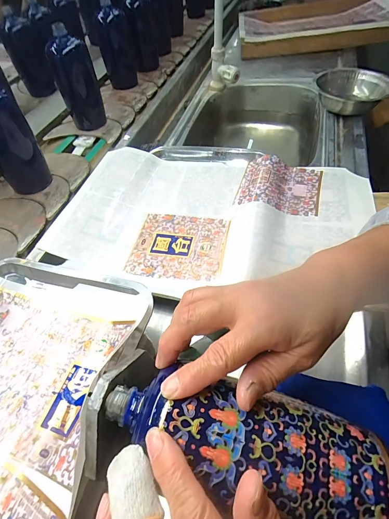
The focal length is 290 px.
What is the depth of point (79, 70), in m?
0.61
